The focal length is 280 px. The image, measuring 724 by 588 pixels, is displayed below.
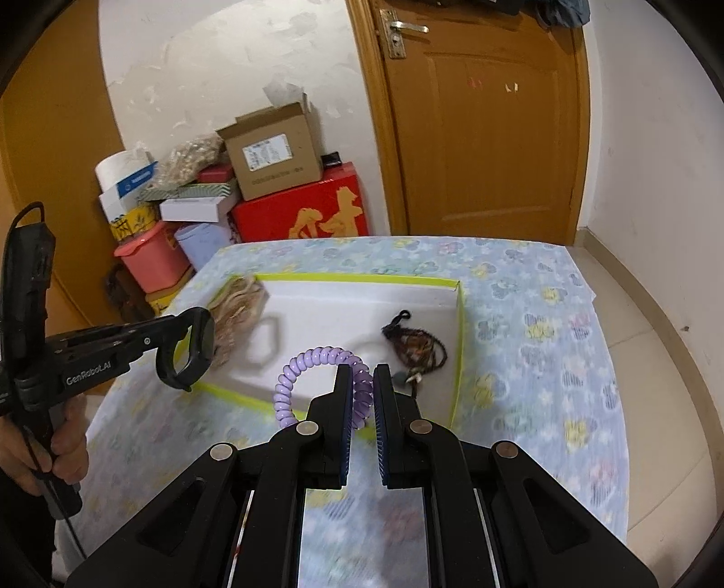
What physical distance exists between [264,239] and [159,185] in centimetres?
39.0

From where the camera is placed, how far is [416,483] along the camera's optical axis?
0.215 feet

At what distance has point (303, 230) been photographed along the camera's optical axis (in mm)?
838

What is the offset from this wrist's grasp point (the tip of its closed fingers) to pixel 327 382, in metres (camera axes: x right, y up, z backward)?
(-0.031, -0.035, -0.114)

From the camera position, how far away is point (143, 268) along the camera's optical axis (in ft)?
2.32

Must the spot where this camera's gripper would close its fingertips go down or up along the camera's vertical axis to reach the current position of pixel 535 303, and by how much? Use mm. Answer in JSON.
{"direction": "up", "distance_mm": 36}

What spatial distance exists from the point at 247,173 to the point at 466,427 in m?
0.81

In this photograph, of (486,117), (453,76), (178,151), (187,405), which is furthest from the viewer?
(486,117)

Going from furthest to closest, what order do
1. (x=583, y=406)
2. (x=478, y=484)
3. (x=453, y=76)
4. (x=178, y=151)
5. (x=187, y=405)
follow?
(x=453, y=76)
(x=178, y=151)
(x=187, y=405)
(x=583, y=406)
(x=478, y=484)

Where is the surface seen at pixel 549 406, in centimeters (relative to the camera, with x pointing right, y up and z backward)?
(15.0, -8.2, -17.4)

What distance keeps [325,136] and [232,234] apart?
0.43 m

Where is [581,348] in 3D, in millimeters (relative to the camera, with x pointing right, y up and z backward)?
(208, -43, -199)

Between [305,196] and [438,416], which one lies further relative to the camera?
[305,196]

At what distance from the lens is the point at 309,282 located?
1.018 ft

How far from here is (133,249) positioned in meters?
0.65

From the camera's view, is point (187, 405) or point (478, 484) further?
point (187, 405)

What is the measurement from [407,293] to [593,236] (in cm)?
129.3

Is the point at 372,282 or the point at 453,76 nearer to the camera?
the point at 372,282

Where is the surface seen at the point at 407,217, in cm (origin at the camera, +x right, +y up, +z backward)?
(17.2, 31.8, -99.1)

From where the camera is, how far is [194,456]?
0.631 ft

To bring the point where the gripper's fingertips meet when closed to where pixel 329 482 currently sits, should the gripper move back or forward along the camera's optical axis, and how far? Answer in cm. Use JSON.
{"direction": "back", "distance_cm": 6.4}

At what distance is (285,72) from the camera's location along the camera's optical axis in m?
0.62

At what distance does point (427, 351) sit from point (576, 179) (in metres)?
1.22

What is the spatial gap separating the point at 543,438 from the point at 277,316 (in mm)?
291

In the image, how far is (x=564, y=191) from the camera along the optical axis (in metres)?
0.89

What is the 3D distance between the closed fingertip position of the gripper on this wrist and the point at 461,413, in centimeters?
10.9

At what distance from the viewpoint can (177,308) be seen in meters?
0.37
